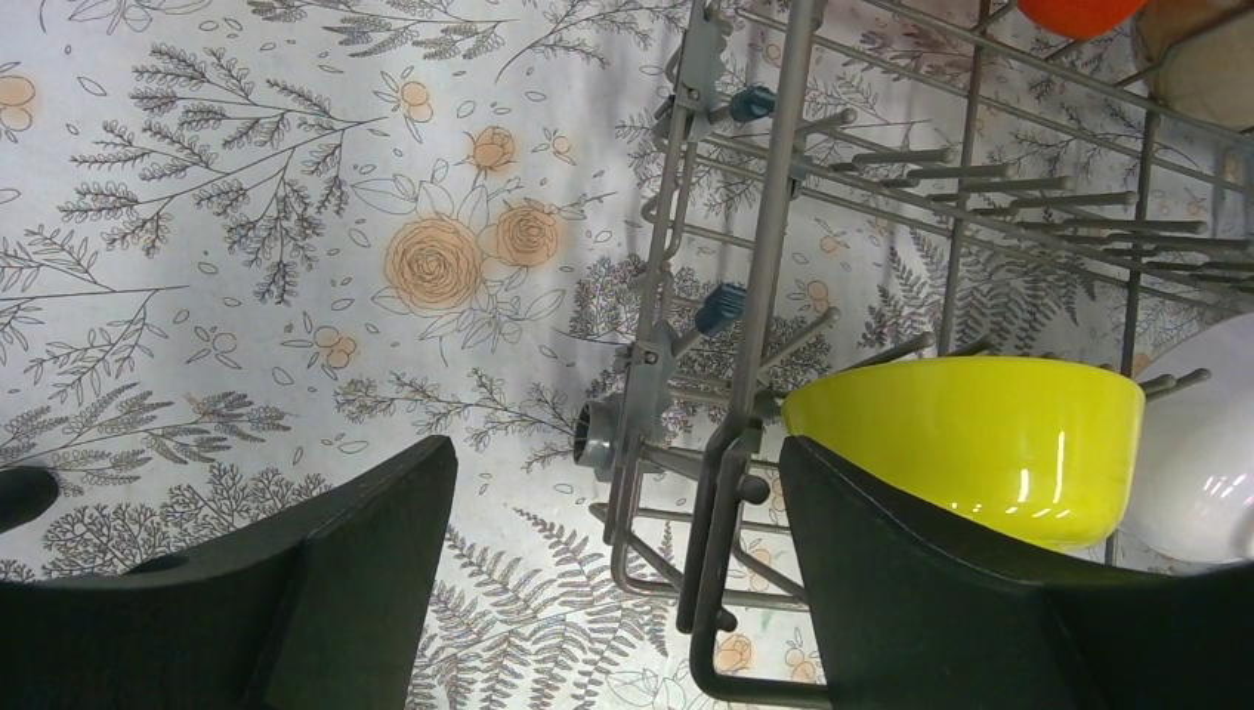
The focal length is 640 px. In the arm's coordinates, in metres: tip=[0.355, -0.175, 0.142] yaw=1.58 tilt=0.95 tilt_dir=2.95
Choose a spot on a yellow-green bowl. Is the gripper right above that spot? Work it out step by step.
Yellow-green bowl: at (998, 435)
Spot straight below the gripper: (542, 419)
Gap right in the image ≈ 0.105 m
Gap up in the image ≈ 0.001 m
Image right, in the arm's axes = (cos(yaw), sin(yaw)) = (cos(1.58), sin(1.58)) = (-0.009, 1.000)
Image up, in the arm's axes = (-sin(yaw), cos(yaw)) = (-1.000, -0.009)
Move = gap right × image right + gap up × image up = 0.105 × (-0.009, 1.000) + 0.001 × (-1.000, -0.009) = (-0.002, 0.105) m
Target = tip + move = (0.355, -0.175) + (-0.002, 0.105) = (0.353, -0.070) m
Length of the move = √((-0.002)² + 0.105²) = 0.105 m
Lined up (within 0.02 m)? 0.105 ≥ 0.02, so no
